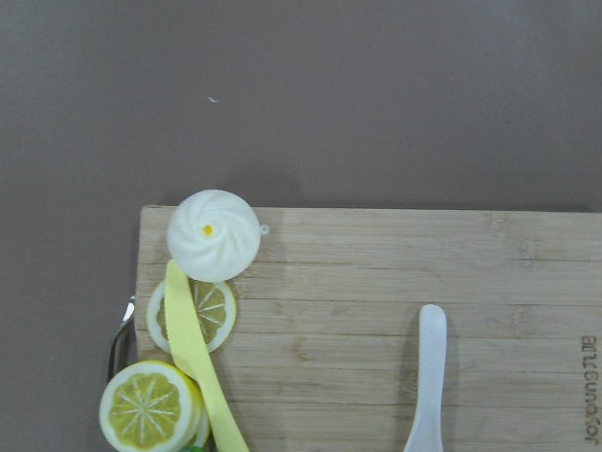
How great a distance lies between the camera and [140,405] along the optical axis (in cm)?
28.2

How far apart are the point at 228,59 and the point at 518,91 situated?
218mm

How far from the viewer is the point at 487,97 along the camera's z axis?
1.106ft

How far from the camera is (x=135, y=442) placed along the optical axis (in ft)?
0.92

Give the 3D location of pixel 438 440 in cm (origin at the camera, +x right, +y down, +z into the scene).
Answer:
(8.7, 13.5, 28.5)

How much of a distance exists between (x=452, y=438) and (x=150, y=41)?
1.165ft

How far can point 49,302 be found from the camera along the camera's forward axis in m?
0.32

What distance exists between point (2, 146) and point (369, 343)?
0.993ft

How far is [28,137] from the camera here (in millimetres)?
333

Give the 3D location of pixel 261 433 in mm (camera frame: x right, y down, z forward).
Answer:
(-26, 136, 297)

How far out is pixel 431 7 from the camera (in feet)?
1.13

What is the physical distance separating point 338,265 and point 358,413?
98mm

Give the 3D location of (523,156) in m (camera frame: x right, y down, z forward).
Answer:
(0.163, -0.051, 0.333)

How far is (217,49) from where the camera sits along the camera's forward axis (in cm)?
34.1

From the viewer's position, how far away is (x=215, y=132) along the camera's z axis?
334 mm

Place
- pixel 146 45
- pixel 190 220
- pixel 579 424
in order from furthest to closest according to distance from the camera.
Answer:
1. pixel 146 45
2. pixel 579 424
3. pixel 190 220

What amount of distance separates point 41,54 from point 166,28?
9.7 cm

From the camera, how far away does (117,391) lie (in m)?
0.28

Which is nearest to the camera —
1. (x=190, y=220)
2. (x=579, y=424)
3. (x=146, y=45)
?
(x=190, y=220)

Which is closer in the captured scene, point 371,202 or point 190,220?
point 190,220

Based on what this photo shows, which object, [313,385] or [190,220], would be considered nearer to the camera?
[190,220]

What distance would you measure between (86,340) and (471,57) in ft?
1.14

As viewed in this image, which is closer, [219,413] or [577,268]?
[219,413]
